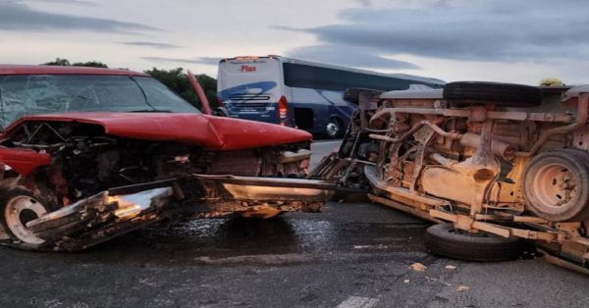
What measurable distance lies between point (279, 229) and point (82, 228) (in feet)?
6.68

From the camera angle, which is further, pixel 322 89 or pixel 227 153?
pixel 322 89

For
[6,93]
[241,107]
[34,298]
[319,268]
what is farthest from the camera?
[241,107]

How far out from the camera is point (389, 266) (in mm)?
4367

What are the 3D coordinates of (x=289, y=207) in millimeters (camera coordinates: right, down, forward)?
(-47, 464, 4879)

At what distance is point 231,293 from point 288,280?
0.47m

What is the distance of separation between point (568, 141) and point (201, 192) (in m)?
2.79

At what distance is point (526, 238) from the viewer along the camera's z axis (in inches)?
169

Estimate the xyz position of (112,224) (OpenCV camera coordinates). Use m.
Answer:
(-1.34, 0.52, 4.14)

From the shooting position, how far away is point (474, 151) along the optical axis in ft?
15.8

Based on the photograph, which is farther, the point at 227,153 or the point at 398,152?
the point at 398,152

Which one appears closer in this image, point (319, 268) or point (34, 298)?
point (34, 298)

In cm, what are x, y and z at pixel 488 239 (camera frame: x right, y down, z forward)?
(151, 67, 438)

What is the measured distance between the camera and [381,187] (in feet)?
19.2

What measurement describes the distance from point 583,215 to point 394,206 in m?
2.54

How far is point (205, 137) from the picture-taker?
436 cm

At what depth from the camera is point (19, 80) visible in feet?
17.3

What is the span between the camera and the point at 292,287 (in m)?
3.83

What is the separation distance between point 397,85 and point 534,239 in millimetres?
22402

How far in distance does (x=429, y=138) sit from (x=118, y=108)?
290 centimetres

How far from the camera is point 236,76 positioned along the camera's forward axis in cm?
1941

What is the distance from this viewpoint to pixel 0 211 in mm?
4547

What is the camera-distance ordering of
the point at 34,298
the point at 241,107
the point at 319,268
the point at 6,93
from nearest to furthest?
the point at 34,298
the point at 319,268
the point at 6,93
the point at 241,107
